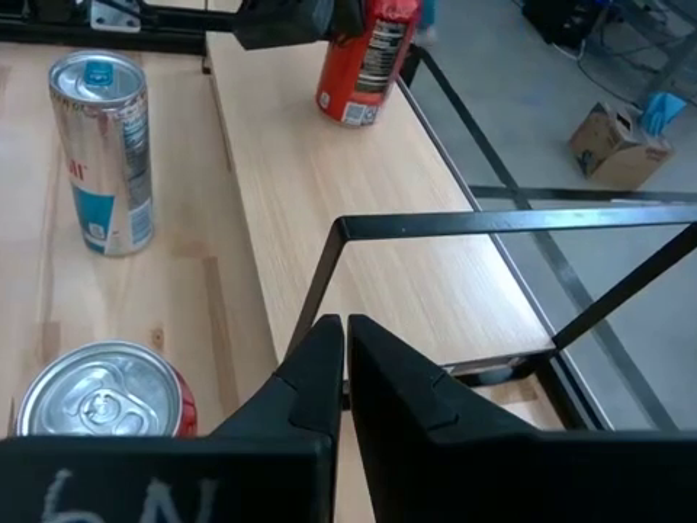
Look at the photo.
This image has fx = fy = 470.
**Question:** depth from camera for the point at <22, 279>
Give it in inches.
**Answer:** The camera is 12.0 in from the point at <22, 279>.

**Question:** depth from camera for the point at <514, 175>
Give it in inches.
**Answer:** The camera is 81.9 in from the point at <514, 175>.

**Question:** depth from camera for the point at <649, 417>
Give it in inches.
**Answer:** The camera is 57.9 in from the point at <649, 417>.

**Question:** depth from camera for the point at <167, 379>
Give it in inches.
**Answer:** The camera is 6.8 in from the point at <167, 379>.

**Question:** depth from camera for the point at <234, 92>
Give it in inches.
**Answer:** The camera is 17.0 in from the point at <234, 92>.

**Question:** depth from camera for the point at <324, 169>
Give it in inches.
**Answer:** The camera is 15.5 in from the point at <324, 169>.

